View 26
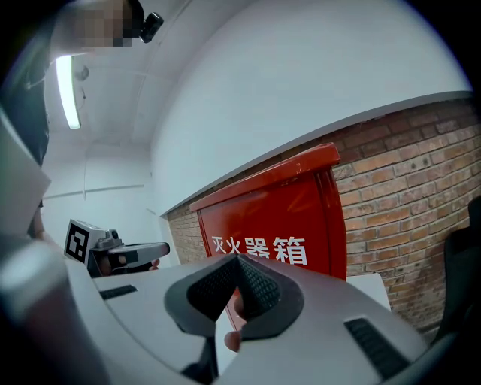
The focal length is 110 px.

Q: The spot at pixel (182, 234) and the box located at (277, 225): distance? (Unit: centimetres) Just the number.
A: 184.3
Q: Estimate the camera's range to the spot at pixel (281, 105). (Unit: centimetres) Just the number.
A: 40.3
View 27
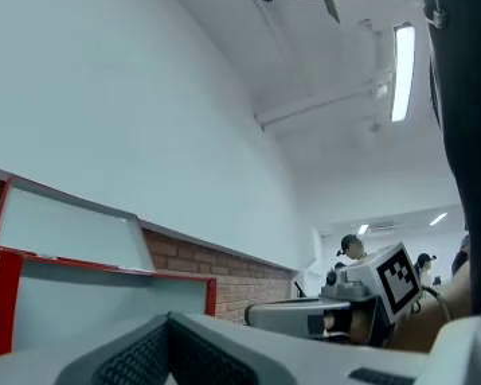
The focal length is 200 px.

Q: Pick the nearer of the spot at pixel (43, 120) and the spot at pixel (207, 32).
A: spot at pixel (43, 120)
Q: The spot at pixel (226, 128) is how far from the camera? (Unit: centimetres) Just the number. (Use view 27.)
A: 133.8
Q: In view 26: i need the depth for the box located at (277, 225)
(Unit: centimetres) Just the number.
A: 15.8
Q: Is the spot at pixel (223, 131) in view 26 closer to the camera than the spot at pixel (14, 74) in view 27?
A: No
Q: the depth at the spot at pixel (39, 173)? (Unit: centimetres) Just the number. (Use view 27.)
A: 30.7
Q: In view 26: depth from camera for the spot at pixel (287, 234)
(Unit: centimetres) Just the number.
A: 15.0
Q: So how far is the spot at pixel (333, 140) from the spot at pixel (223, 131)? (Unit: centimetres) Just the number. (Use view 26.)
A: 59.1
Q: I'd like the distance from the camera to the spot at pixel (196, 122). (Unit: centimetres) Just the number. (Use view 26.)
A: 83.1
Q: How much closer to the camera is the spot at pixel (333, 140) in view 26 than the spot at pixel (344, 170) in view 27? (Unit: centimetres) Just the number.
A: 306.9
